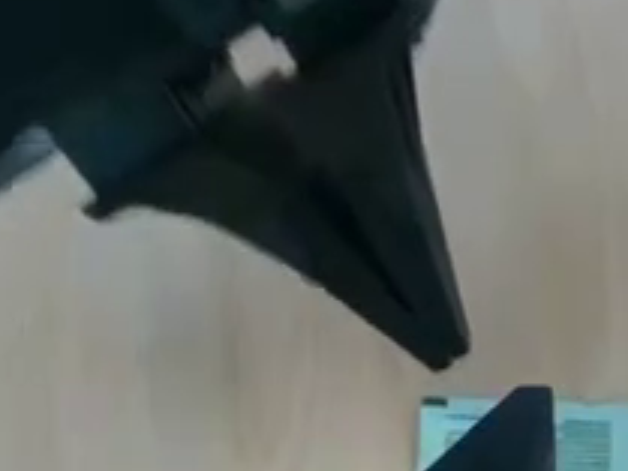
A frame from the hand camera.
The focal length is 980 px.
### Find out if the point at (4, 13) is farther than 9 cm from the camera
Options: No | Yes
Yes

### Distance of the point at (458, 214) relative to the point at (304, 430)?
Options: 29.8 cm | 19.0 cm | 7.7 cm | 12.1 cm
7.7 cm

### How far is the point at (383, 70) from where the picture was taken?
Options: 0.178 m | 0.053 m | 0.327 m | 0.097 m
0.178 m

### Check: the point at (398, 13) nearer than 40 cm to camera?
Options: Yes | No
Yes

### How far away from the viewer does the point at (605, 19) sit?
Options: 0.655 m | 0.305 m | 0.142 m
0.305 m

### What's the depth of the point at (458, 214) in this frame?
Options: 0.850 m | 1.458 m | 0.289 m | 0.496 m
0.289 m

